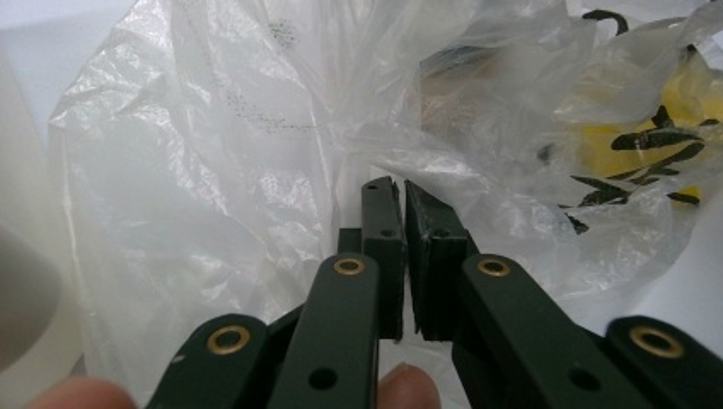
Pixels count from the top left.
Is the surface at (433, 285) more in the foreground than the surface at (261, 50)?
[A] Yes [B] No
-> A
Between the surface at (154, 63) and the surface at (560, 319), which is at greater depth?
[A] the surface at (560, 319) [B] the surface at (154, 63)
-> B
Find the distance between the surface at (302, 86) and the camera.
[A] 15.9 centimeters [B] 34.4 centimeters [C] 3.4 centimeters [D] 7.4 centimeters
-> A
